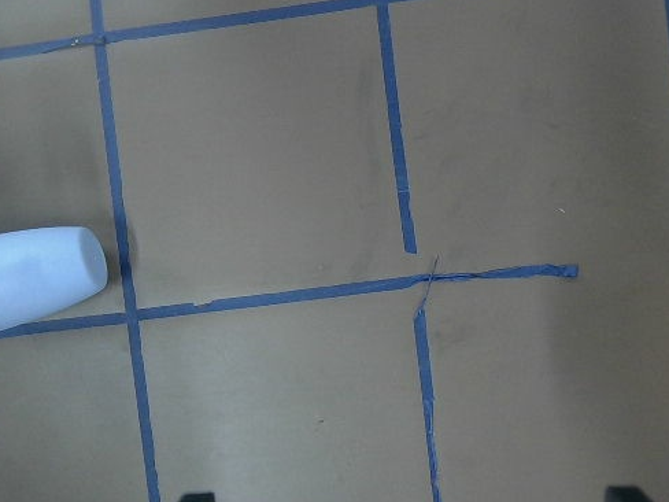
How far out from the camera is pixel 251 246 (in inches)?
21.60

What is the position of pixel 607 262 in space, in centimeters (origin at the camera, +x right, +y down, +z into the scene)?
(22.9, 1.0, 52.4)

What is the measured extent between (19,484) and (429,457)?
0.36m

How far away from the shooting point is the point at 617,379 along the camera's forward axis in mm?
520

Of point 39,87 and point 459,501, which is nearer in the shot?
point 459,501

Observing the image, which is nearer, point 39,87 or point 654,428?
point 654,428

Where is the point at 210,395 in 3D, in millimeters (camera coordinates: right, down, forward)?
(-107, 124, 546)

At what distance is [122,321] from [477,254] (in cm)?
31.0

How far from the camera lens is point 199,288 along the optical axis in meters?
0.55

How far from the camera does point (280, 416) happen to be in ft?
1.77

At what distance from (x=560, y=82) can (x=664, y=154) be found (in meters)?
0.10

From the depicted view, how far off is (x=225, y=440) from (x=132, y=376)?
9.8 centimetres

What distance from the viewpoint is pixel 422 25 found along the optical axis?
1.785 ft

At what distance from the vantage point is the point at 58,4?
0.57 metres

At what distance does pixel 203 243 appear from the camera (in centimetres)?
55.2

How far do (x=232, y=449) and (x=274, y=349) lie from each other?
0.09 meters

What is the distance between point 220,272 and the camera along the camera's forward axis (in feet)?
1.80

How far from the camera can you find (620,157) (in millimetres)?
527

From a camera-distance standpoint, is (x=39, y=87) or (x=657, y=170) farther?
(x=39, y=87)

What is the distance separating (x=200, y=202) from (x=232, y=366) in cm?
14.4

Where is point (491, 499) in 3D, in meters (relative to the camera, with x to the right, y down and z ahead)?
(0.132, 0.210, 0.524)
